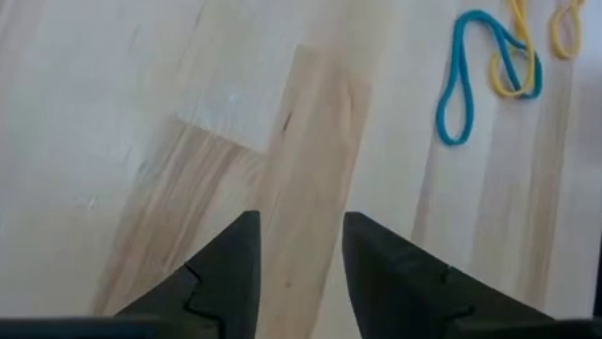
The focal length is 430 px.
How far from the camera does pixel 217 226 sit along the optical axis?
0.15 meters

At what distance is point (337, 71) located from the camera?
0.18m

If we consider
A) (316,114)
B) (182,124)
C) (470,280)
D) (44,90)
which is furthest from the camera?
(316,114)

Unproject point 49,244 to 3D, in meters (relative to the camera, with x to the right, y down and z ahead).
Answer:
(-0.074, 0.022, 0.120)

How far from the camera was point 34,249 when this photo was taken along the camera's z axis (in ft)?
0.39

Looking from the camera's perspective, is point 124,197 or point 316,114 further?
point 316,114

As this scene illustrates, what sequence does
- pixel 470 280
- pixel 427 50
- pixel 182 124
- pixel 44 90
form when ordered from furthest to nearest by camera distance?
pixel 427 50 → pixel 182 124 → pixel 44 90 → pixel 470 280

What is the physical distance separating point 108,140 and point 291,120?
0.07 meters

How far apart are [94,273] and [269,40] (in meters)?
0.10

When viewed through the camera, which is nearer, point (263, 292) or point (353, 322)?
point (263, 292)

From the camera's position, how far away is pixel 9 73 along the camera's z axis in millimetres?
114

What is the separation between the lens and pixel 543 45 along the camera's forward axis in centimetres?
28.0

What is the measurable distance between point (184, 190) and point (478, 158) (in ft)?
0.54

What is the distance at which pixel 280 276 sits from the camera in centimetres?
16.6

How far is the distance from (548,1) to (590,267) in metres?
0.18

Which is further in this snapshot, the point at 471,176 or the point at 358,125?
the point at 471,176

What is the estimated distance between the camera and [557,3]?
0.29 m

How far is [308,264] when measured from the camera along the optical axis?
0.17 meters

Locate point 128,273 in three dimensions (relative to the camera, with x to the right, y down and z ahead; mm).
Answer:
(-55, 33, 133)

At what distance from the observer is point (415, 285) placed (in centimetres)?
7.0

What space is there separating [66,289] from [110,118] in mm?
54

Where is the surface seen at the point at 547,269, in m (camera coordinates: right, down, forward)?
(0.150, 0.061, 0.276)

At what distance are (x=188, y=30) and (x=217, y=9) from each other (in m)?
0.01
